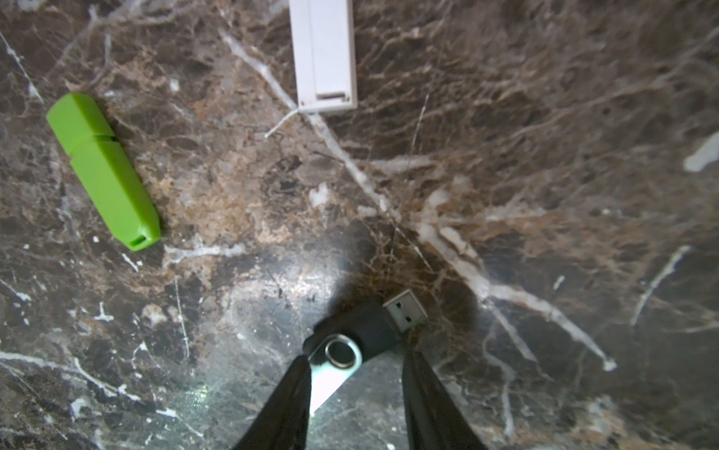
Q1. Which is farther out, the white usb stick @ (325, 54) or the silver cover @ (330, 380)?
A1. The silver cover, I'd say.

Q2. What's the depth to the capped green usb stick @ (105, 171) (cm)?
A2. It's 10.1 centimeters away.

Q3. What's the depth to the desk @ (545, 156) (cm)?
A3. Close to 7.7 centimeters.

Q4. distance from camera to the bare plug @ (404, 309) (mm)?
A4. Roughly 95 millimeters from the viewpoint.

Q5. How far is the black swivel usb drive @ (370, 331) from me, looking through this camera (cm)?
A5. It's about 9.3 centimeters away.

